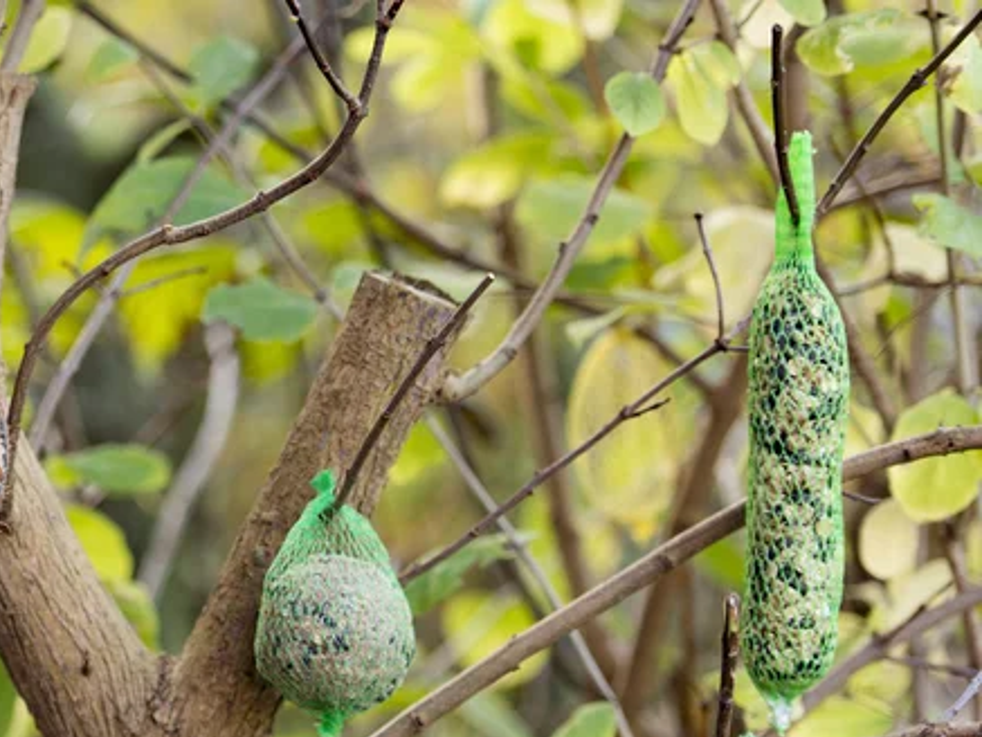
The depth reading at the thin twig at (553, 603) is 114 cm.
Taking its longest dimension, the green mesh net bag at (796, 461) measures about 24 cm.
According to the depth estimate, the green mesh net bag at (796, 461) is 89 cm from the camera.
